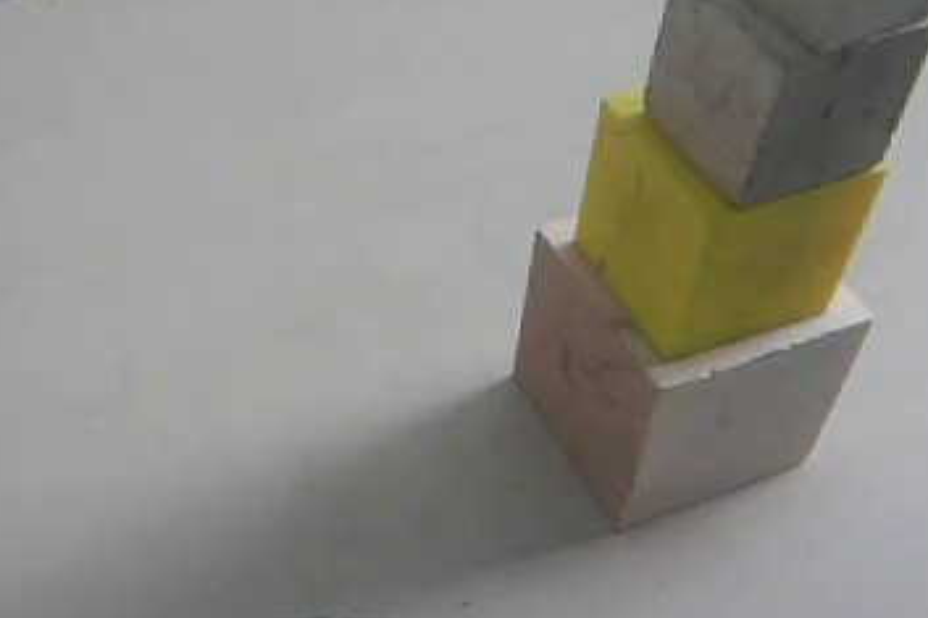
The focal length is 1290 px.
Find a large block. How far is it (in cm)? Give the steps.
Pixel: (661, 435)
Edge pixels: (516, 357), (821, 429)
Size in the image = sqrt((821 - 516)**2 + (429 - 357)**2) = 313 px
Real size ~ 10.9 cm
Depth = focal length * real size / size in the image = 1290 * 10.9 / 313 = 44.9 cm
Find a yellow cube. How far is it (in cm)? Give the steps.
Pixel: (713, 274)
Edge pixels: (584, 201), (839, 282)
Size in the image = sqrt((839 - 584)**2 + (282 - 201)**2) = 268 px
Real size ~ 8.2 cm
Depth = focal length * real size / size in the image = 1290 * 8.2 / 268 = 39.5 cm
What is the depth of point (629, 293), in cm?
41.2
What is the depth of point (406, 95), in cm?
61.5
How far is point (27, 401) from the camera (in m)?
0.498
